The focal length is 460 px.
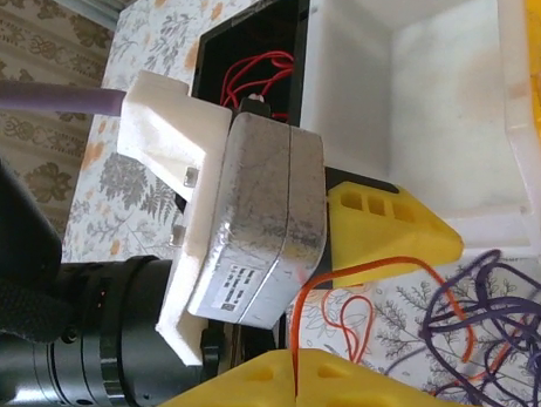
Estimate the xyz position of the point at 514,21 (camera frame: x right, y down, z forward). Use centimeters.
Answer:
(9.9, -7.4, 18.0)

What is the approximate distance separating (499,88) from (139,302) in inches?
8.84

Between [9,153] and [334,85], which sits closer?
[334,85]

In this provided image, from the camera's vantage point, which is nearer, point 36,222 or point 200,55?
point 36,222

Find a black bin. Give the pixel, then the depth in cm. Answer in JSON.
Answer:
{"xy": [218, 58], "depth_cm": 36.5}

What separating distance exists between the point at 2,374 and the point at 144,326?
56mm

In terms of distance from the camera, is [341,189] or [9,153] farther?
[9,153]

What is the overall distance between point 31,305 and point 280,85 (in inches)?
9.99

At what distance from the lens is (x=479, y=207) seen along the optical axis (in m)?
0.25

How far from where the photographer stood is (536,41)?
0.17m

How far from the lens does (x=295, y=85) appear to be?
272 mm

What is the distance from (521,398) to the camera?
215 mm

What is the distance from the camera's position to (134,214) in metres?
0.55

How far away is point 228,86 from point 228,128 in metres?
0.26

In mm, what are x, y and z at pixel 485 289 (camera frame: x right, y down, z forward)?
(115, 46, 239)

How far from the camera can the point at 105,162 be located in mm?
651

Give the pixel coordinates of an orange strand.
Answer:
[294, 327]

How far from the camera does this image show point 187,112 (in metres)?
0.12

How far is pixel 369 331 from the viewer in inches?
11.22
